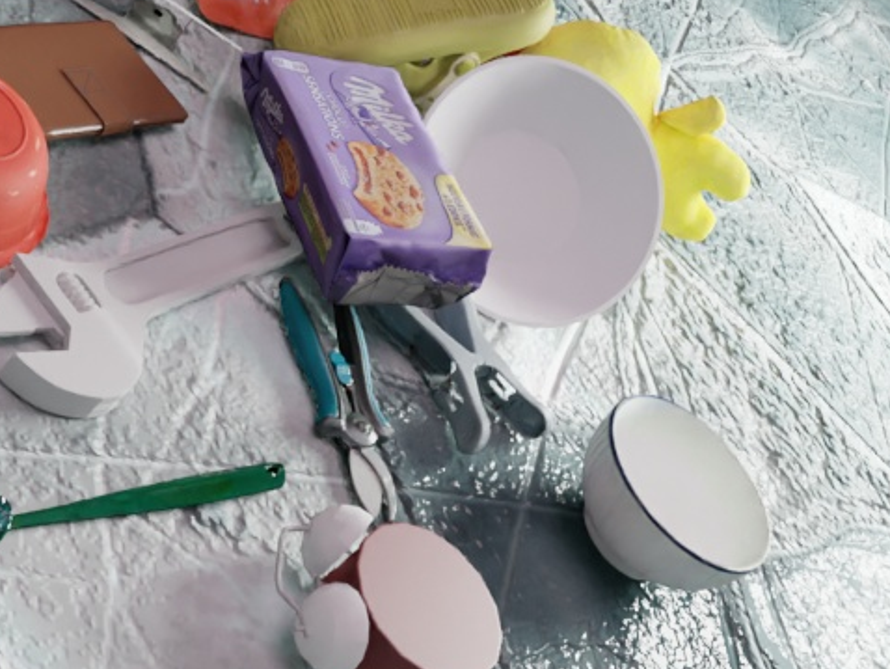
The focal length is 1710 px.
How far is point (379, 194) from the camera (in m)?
0.96
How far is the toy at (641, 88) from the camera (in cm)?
118.0
